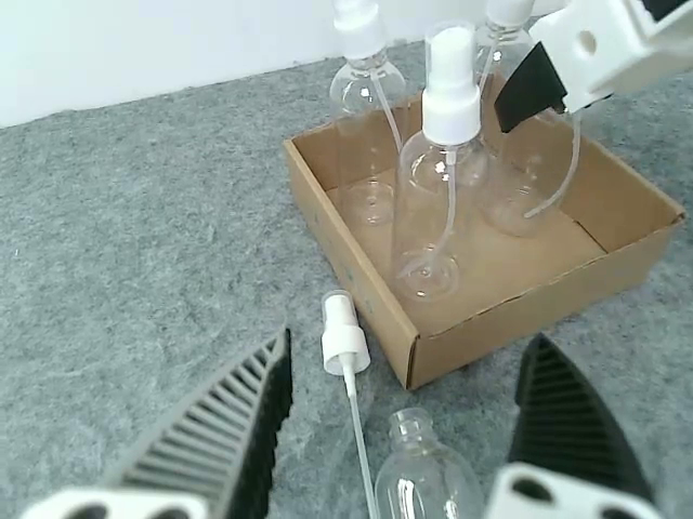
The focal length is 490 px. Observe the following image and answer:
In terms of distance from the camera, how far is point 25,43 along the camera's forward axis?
0.433 m

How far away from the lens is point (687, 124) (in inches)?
16.26

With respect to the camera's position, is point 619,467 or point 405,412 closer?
point 619,467

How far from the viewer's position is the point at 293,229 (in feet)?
1.181

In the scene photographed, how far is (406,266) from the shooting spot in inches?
12.60

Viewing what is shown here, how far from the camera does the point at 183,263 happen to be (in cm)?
35.3

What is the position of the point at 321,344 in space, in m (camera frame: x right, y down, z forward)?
(-0.015, 0.050, 0.304)

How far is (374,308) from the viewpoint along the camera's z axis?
0.272m

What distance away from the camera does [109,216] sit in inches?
15.21

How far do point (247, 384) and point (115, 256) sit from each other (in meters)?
0.301

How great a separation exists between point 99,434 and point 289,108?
1.007 ft

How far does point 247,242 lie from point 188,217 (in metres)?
0.057

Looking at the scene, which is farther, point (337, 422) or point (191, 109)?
point (191, 109)

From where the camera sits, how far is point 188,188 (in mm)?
398

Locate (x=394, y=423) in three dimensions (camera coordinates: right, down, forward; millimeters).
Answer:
(26, 85, 260)

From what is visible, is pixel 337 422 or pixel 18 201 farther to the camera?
pixel 18 201

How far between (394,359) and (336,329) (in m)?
0.037

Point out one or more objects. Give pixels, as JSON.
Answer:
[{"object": "bare bottle", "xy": [423, 476]}]
